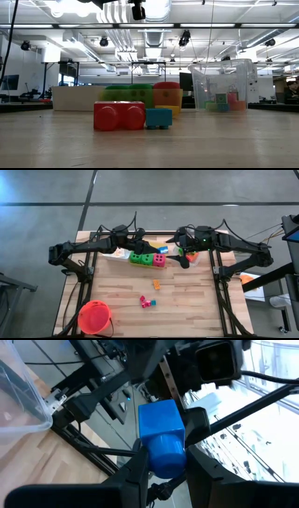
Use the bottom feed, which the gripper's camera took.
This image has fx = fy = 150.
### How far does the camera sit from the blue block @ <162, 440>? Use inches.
3.9 in

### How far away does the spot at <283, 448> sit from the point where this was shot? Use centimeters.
315.1 cm

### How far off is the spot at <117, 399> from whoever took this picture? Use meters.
1.115 m

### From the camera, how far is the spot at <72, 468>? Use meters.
0.513 m

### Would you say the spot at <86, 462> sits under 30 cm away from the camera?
no

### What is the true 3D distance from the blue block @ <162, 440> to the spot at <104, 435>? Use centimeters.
248.4 cm

